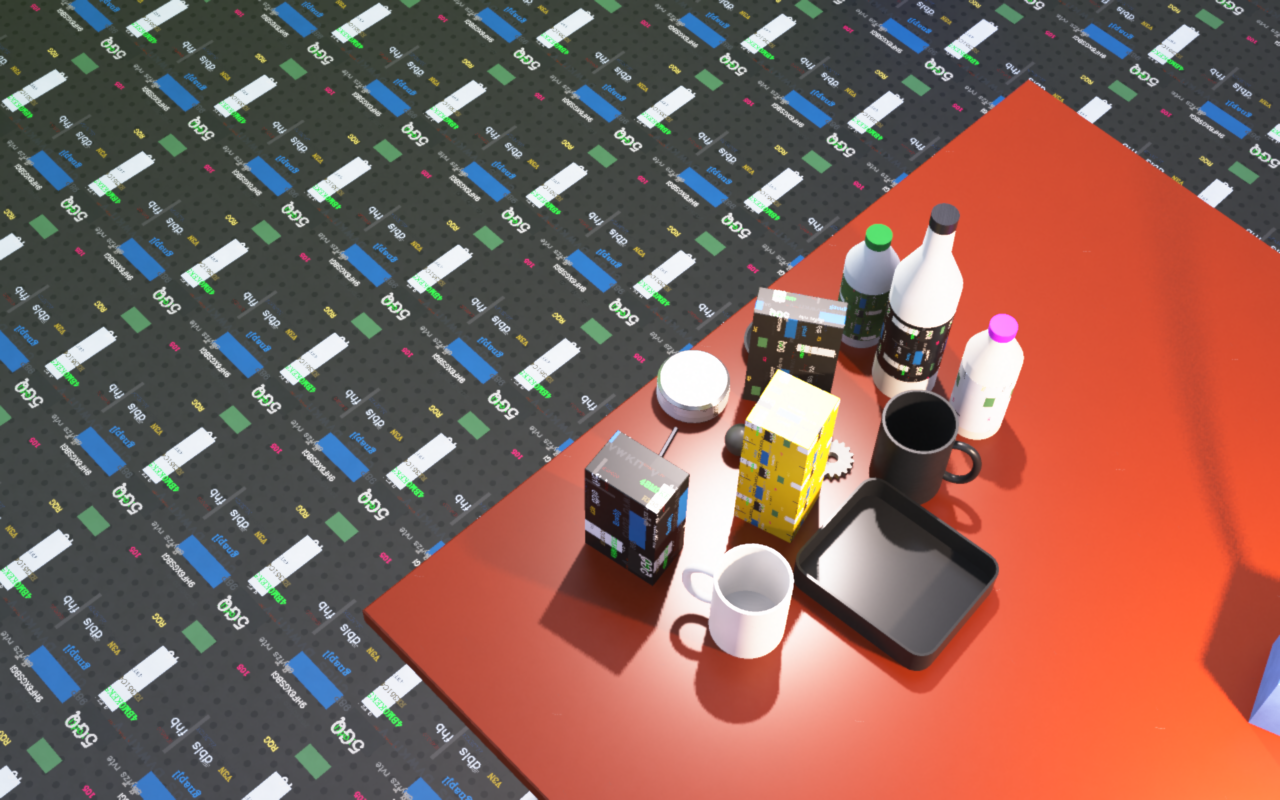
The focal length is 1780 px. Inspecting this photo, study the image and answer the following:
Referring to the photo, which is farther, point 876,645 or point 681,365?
point 681,365

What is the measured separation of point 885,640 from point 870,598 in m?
0.066

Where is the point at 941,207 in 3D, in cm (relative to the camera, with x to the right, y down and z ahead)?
(31.7, -20.2, 186.7)

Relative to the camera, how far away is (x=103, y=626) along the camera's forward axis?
2.718 meters

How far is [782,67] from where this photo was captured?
11.112 ft

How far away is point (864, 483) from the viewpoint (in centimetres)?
198.7

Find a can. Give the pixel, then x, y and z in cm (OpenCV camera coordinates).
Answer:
[693,386], at (6.2, -1.6, 205.6)

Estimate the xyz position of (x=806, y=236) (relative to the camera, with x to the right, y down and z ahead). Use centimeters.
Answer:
(29.7, -29.1, 316.3)

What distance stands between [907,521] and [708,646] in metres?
0.275

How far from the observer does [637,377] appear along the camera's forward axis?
2990 millimetres

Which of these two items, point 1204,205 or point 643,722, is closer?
point 643,722

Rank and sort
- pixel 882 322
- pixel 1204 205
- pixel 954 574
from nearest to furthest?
pixel 954 574 < pixel 882 322 < pixel 1204 205

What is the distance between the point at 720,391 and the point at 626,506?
26.1cm

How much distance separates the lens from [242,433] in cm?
291.3

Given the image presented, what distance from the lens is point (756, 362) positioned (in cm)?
202.1

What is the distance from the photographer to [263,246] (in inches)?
123.04

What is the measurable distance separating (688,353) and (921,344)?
274mm

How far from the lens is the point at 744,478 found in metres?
1.929

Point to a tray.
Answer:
[895,573]
